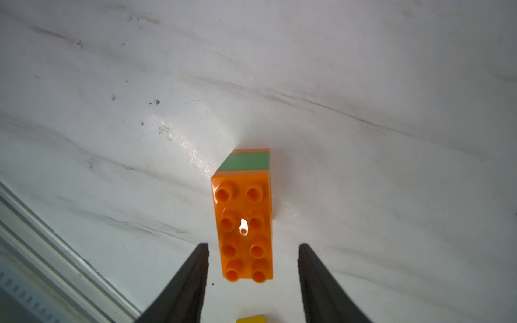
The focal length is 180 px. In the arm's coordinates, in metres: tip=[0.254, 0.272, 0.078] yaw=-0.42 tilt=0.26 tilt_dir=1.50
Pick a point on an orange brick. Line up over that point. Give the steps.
Orange brick: pixel (243, 212)
Where the gripper would land: (254, 251)
Error right in the picture ≈ -0.007 m
Error up in the picture ≈ 0.020 m
Picture right, in the arm's axes = (cos(yaw), sin(yaw)) = (cos(-0.42), sin(-0.42)) = (0.913, -0.408)
Picture up, in the arm's axes = (-sin(yaw), cos(yaw)) = (0.408, 0.913)
Move = error right · picture right + error up · picture up = -0.007 · (0.913, -0.408) + 0.020 · (0.408, 0.913) = (0.002, 0.021) m
Target = tip + move = (0.254, 0.272) + (0.002, 0.021) = (0.256, 0.293) m
Length of the move = √(0.002² + 0.021²) = 0.021 m
Lined up before moving (within 0.02 m)? 0.021 ≥ 0.02, so no
